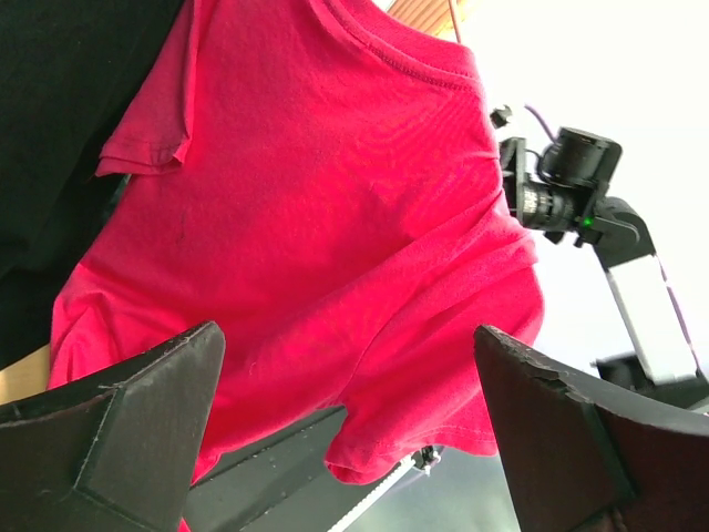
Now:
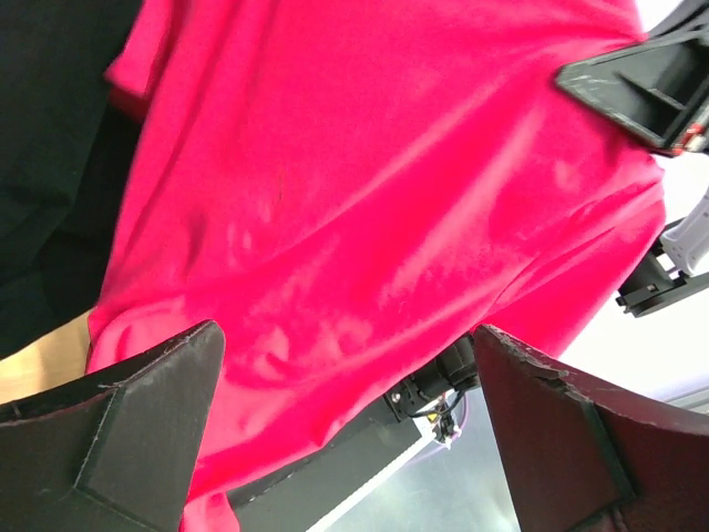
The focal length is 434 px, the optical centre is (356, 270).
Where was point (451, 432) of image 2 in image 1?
[431, 458]
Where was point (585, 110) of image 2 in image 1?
moved
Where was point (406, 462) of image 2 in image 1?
[386, 491]
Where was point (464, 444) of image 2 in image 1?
[444, 471]
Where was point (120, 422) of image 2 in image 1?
on the gripper
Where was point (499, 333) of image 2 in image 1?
on the gripper
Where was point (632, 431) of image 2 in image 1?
on the gripper
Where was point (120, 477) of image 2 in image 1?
on the gripper
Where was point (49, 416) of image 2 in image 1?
on the gripper
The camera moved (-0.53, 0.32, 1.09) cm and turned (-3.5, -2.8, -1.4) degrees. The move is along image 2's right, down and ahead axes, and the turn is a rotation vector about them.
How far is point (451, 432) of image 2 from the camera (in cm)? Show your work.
Match in image 1: (431, 458)
Lens distortion: small
Corrected for the turn = (431, 458) rotated by (3.5, 2.8, 1.4) degrees = (447, 431)
Disparity in x = 447 - 451 = -4 px, too small to triangulate
Depth by eye ≈ 71.5 cm
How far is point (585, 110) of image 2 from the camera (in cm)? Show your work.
Match in image 1: it moved, so can't triangulate
Depth by eye ≈ 27.0 cm
